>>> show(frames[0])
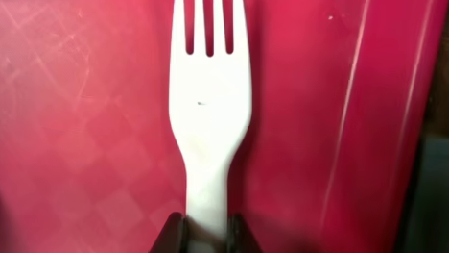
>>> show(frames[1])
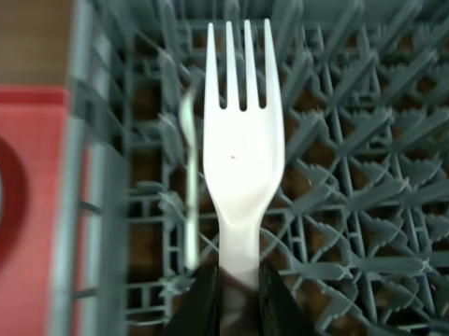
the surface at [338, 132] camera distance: 29.0 cm
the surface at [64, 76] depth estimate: 31.6 cm
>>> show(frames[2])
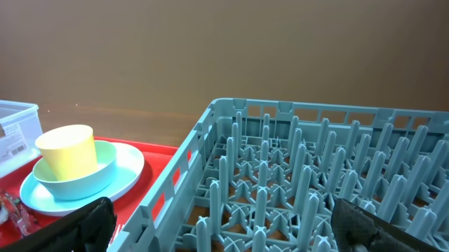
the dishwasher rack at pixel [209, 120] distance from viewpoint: 42.7 cm
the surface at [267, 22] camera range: 52.7 cm
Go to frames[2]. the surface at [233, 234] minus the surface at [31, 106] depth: -15.4 cm
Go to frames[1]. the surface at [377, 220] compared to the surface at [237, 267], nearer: the surface at [237, 267]
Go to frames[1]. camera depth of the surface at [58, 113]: 30.0 cm
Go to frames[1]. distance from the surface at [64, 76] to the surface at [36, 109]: 4.4 cm
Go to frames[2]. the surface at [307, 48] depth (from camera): 53.3 cm
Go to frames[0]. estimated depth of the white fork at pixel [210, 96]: 9.0 cm
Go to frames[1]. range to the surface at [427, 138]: 28.7 cm
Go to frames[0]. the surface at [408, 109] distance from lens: 8.9 cm
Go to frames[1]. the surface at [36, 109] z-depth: 30.0 cm
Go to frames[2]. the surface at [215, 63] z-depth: 59.1 cm
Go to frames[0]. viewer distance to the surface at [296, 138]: 10.1 cm
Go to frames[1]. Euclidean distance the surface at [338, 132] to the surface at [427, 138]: 8.9 cm
